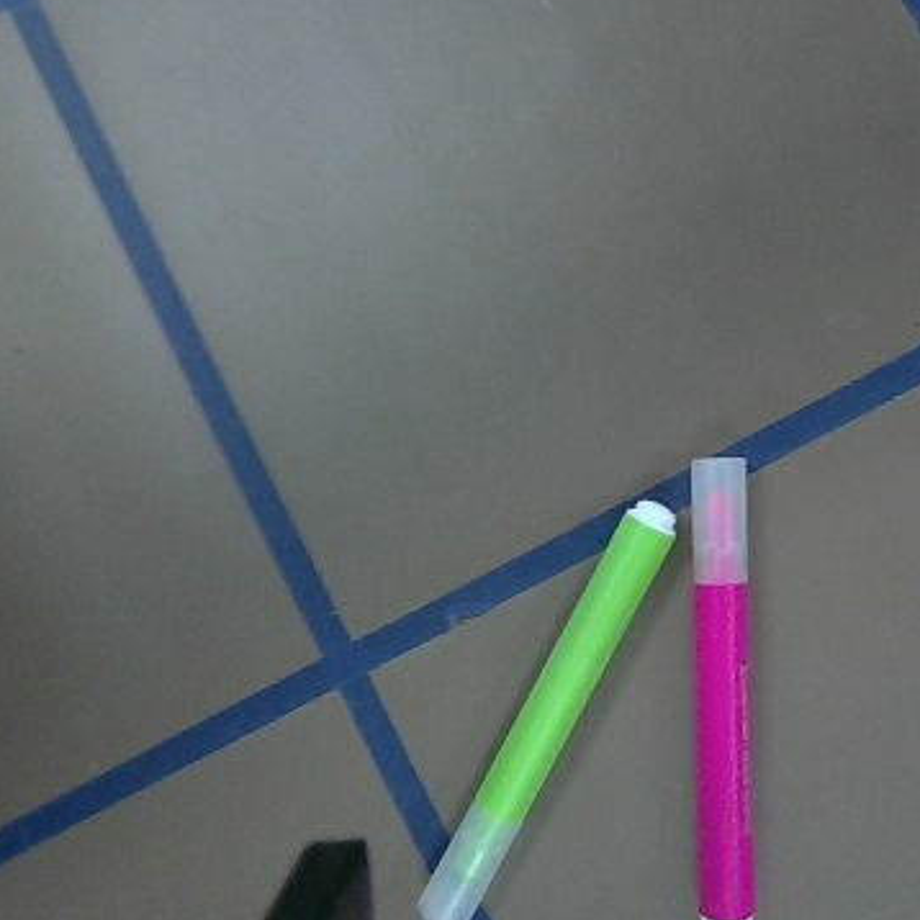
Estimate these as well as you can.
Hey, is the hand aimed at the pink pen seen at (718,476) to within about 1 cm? no
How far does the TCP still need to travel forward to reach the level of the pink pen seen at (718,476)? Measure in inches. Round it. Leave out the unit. 7
